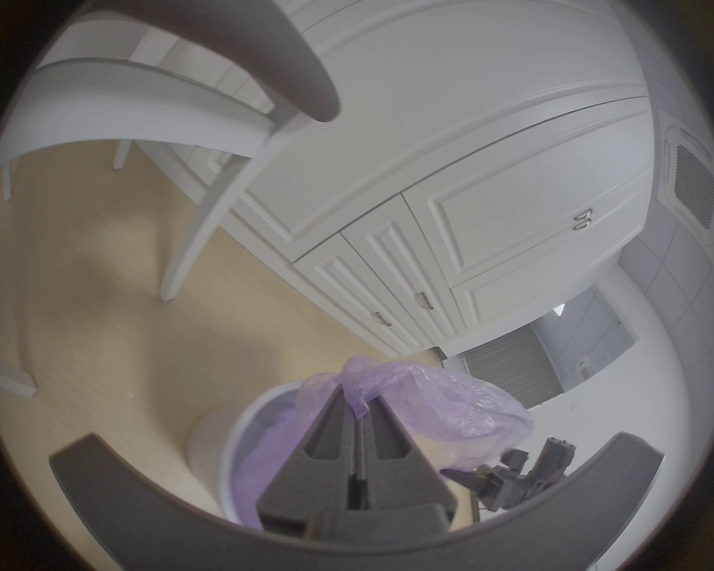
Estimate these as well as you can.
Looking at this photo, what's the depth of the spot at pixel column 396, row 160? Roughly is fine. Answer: Looks like 0.37 m.
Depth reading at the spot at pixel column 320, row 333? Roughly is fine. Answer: Close to 0.66 m.
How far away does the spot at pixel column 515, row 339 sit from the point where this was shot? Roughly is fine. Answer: It's roughly 5.49 m from the lens.
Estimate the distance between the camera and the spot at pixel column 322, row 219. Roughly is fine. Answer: 0.47 m or so.
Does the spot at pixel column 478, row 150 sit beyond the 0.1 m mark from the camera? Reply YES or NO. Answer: YES
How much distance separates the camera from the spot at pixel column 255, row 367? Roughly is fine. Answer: It's roughly 0.40 m from the lens.
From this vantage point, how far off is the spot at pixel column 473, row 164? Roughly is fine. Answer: Looks like 0.36 m.
